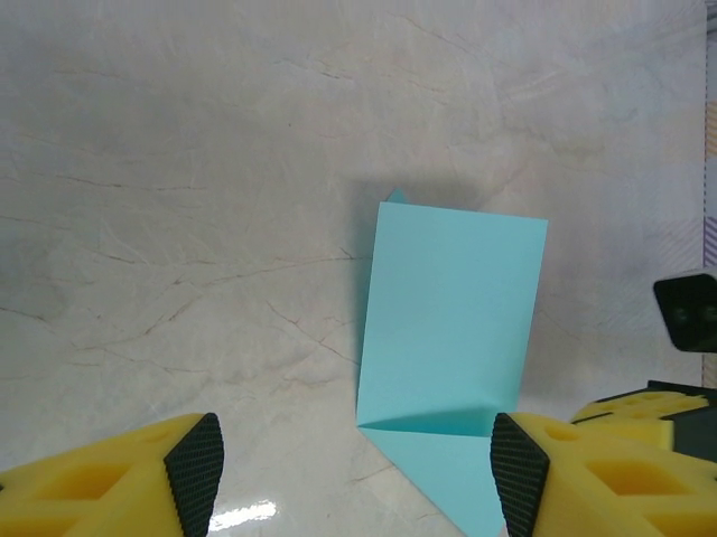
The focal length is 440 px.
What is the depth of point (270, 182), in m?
0.172
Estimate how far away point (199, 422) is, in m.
0.083
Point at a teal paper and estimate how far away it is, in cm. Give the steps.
Position in the image: (454, 273)
Opposite edges: (423, 491), (464, 212)
Size in the image = sqrt((464 - 423)^2 + (491 - 212)^2) = 282 px
Actual size ≈ 13.8 cm
Depth = focal length * actual size / size in the image = 440 * 13.8 / 282 = 21.5 cm
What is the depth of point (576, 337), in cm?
33.2
